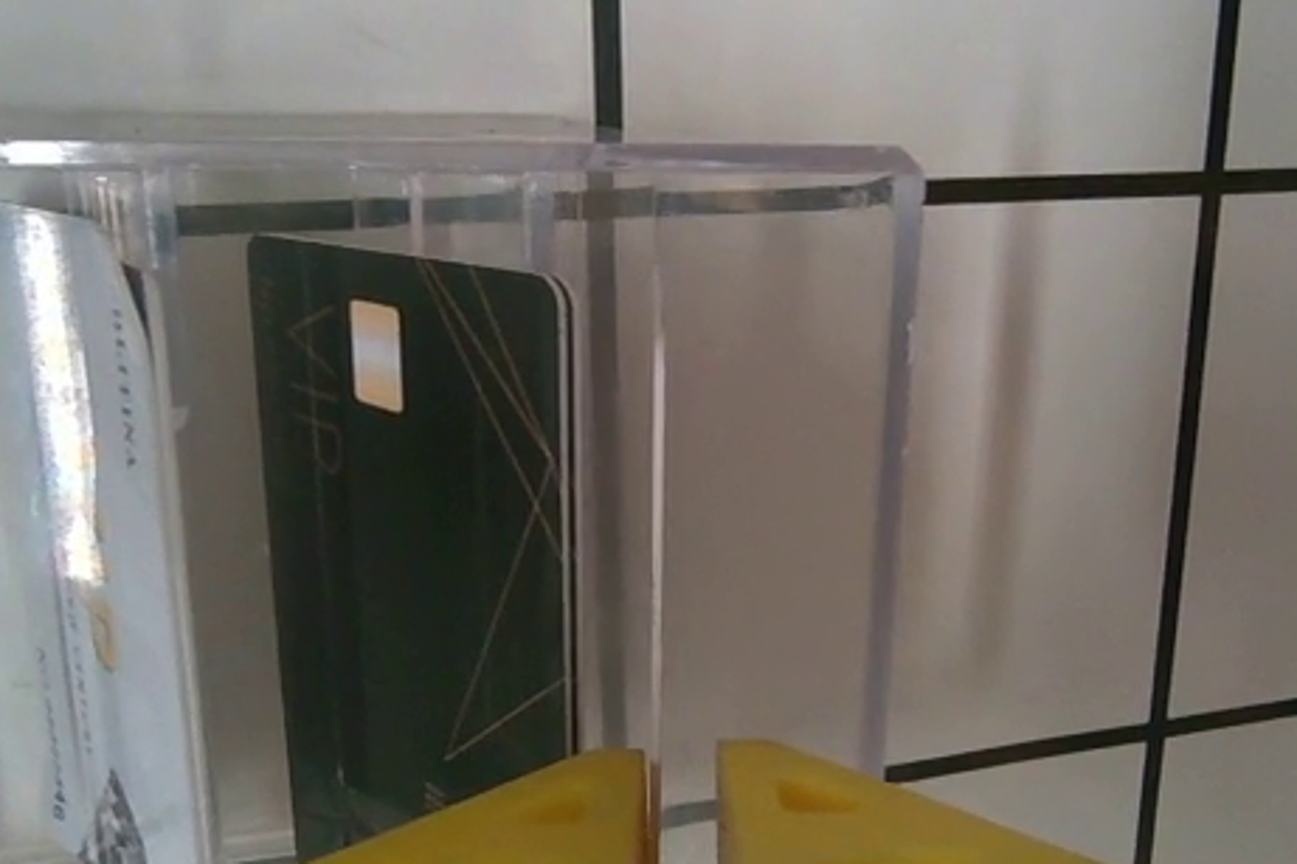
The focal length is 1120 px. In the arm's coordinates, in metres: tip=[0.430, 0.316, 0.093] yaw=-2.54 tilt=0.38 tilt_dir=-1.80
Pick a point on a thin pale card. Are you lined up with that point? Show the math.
Thin pale card: at (656, 547)
Going straight down, the gripper lands at: (530, 518)
Gap right in the image ≈ 0.019 m
Gap up in the image ≈ -0.006 m
Image right, in the arm's axes = (cos(yaw), sin(yaw)) = (cos(-2.54), sin(-2.54)) = (-0.824, -0.566)
Image up, in the arm's axes = (-sin(yaw), cos(yaw)) = (0.566, -0.824)
Move = gap right · image right + gap up · image up = 0.019 · (-0.824, -0.566) + (-0.006) · (0.566, -0.824) = (-0.019, -0.006) m
Target = tip + move = (0.430, 0.316) + (-0.019, -0.006) = (0.411, 0.310) m
Distance to move = √((-0.019)² + (-0.006)²) = 0.01992 m
Lined up (within 0.02 m)? 0.01992 < 0.02, so yes
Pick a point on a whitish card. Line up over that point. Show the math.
Whitish card: at (111, 547)
Going straight down, the gripper lands at: (530, 518)
Gap right in the image ≈ -0.048 m
Gap up in the image ≈ 0.015 m (measured parallel to the ground, though from here the point appears below the landing spot)
Image right, in the arm's axes = (cos(yaw), sin(yaw)) = (cos(-2.54), sin(-2.54)) = (-0.824, -0.566)
Image up, in the arm's axes = (-sin(yaw), cos(yaw)) = (0.566, -0.824)
Move = gap right · image right + gap up · image up = -0.048 · (-0.824, -0.566) + 0.015 · (0.566, -0.824) = (0.048, 0.015) m
Target = tip + move = (0.430, 0.316) + (0.048, 0.015) = (0.478, 0.331) m
Distance to move = √(0.048² + 0.015²) = 0.050 m
Lined up already (within 0.02 m)? 0.050 ≥ 0.02, so no
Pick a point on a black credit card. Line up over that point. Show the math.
Black credit card: at (420, 547)
Going straight down, the gripper lands at: (530, 518)
Gap right in the image ≈ -0.018 m
Gap up in the image ≈ 0.015 m (measured parallel to the ground, though from here the point appears below the landing spot)
Image right, in the arm's axes = (cos(yaw), sin(yaw)) = (cos(-2.54), sin(-2.54)) = (-0.824, -0.566)
Image up, in the arm's axes = (-sin(yaw), cos(yaw)) = (0.566, -0.824)
Move = gap right · image right + gap up · image up = -0.018 · (-0.824, -0.566) + 0.015 · (0.566, -0.824) = (0.023, -0.002) m
Target = tip + move = (0.430, 0.316) + (0.023, -0.002) = (0.453, 0.314) m
Distance to move = √(0.023² + (-0.002)²) = 0.023 m
Lined up already (within 0.02 m)? 0.023 ≥ 0.02, so no
